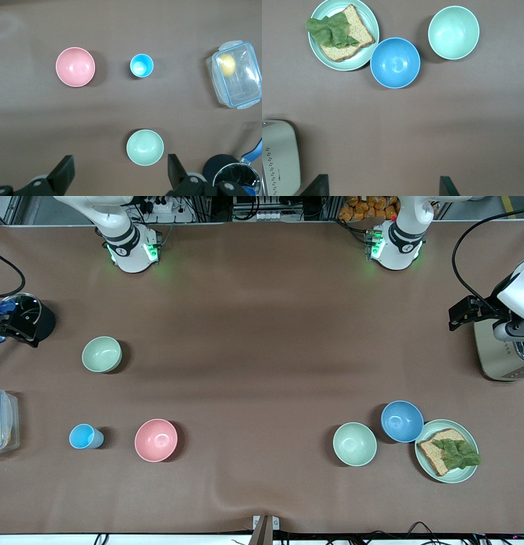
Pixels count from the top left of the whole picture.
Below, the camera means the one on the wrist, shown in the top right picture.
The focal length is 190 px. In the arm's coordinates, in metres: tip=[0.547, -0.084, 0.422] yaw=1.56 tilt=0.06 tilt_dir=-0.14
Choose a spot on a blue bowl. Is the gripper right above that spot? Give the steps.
Blue bowl: pixel (395, 62)
Spot straight below the gripper: (394, 115)
Error right in the image ≈ 0.009 m
Error up in the image ≈ 0.158 m
Image right, in the arm's axes = (cos(yaw), sin(yaw)) = (cos(1.56), sin(1.56)) = (0.011, 1.000)
Image up, in the arm's axes = (-sin(yaw), cos(yaw)) = (-1.000, 0.011)
Move = error right · image right + error up · image up = 0.009 · (0.011, 1.000) + 0.158 · (-1.000, 0.011) = (-0.158, 0.011) m
Goal = tip + move = (0.547, -0.084) + (-0.158, 0.011) = (0.389, -0.073) m
Distance to move = √((-0.158)² + 0.011²) = 0.158 m
Lined up (within 0.02 m)? 0.158 ≥ 0.02, so no
